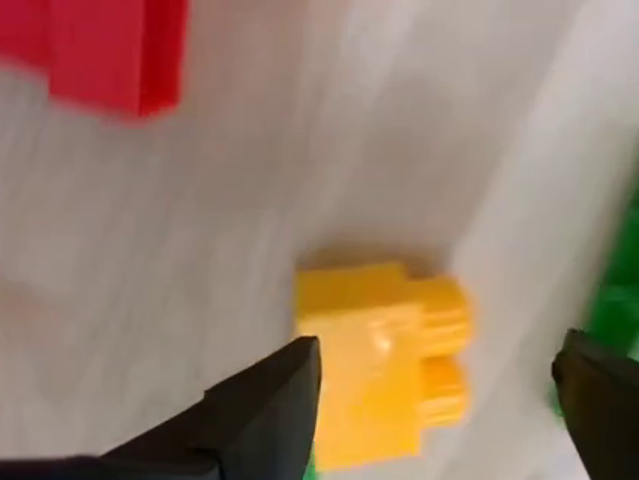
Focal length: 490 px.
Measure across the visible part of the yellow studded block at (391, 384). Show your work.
Physical size ~ 6.5 cm
Endpoints: (373, 264), (402, 457)
Size in the image = sqrt((402 - 373)**2 + (457 - 264)**2) = 195 px
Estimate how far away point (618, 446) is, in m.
0.082
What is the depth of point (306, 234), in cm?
16.7
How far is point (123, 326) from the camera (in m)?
0.166
